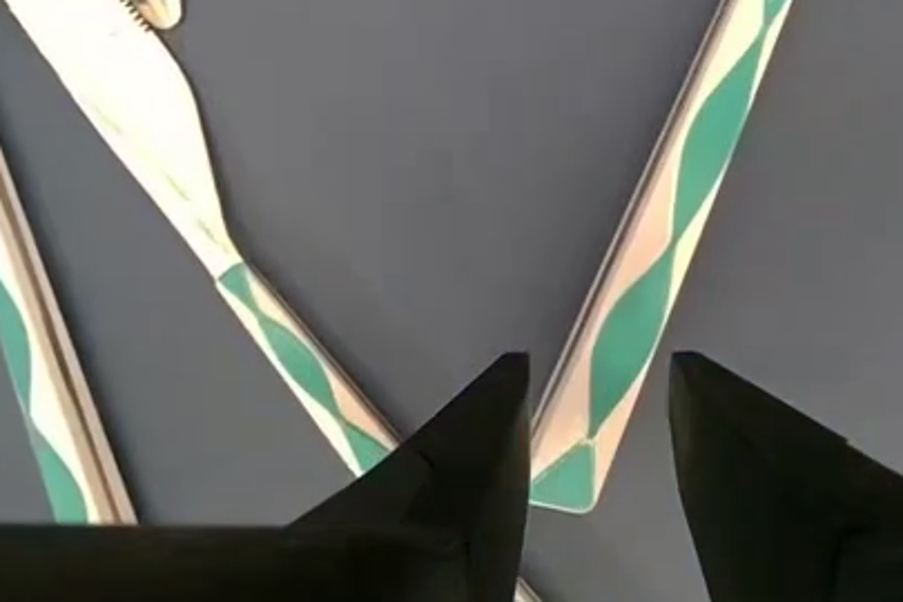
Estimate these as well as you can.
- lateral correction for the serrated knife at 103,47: left
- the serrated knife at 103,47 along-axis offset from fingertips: 32 millimeters
